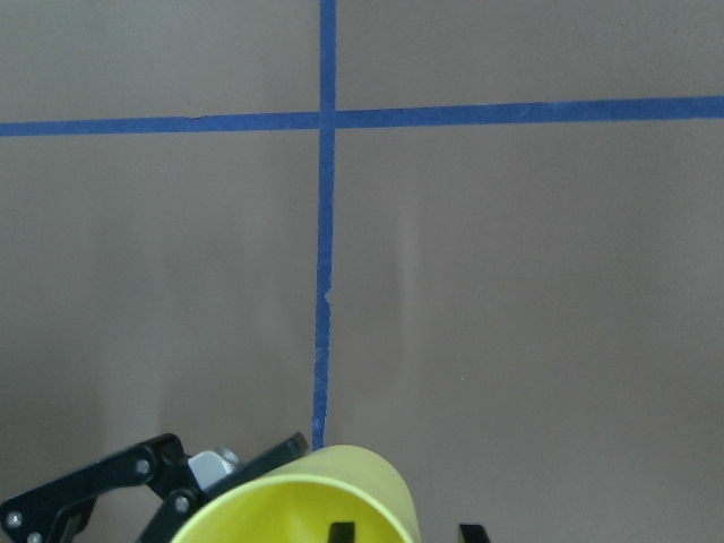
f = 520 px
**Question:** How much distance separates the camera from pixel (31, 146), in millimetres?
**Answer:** 394

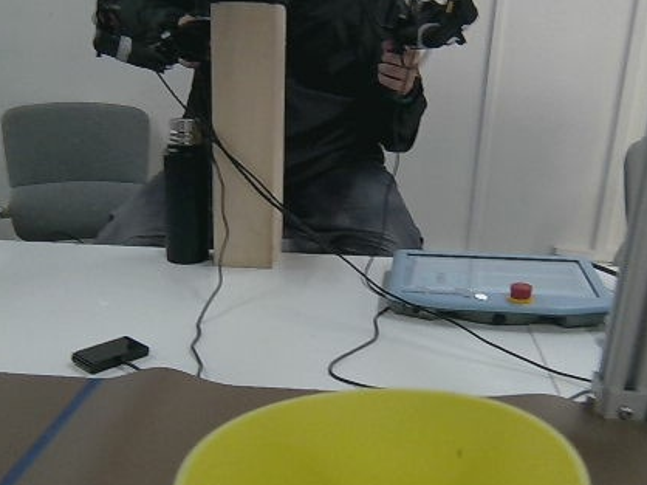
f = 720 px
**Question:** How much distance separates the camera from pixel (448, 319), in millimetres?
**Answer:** 854

